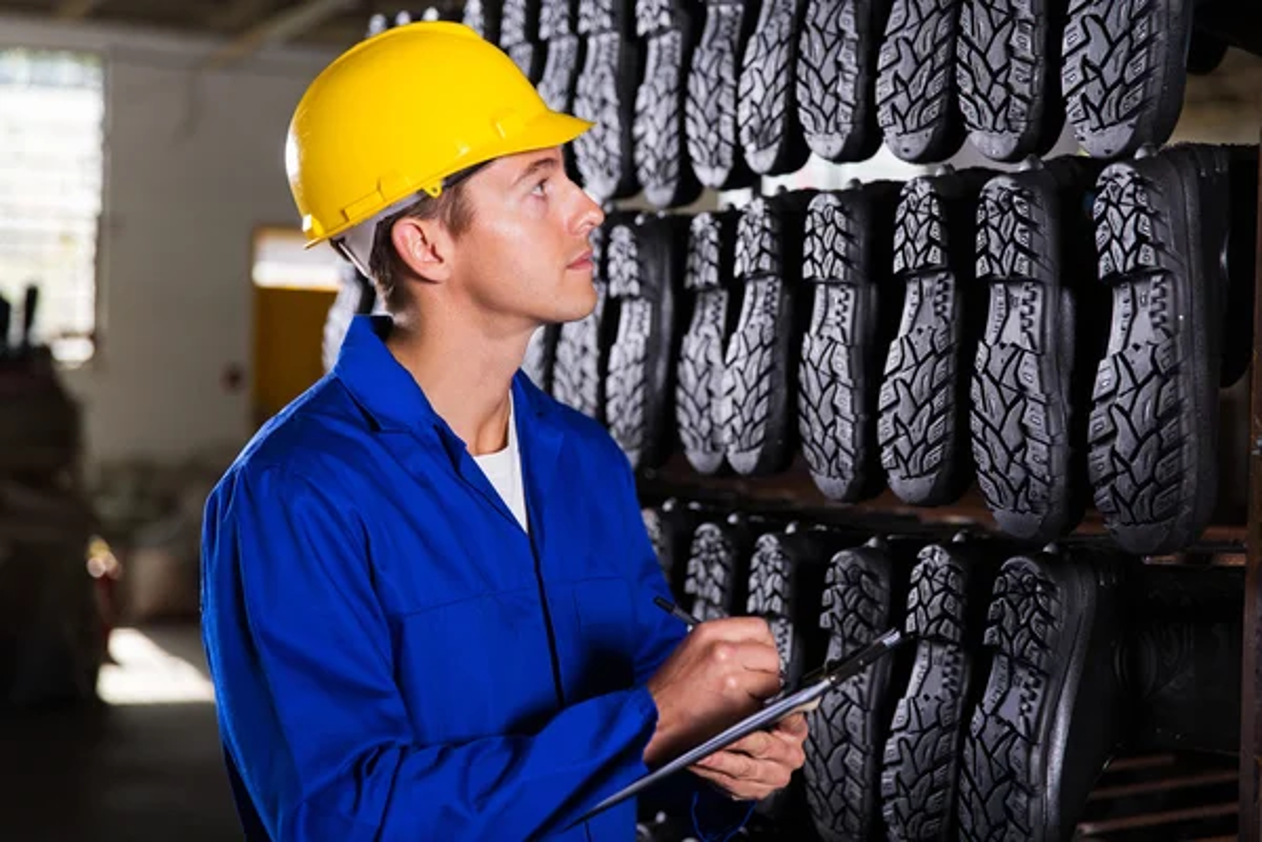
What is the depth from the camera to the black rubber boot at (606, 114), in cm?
281.6
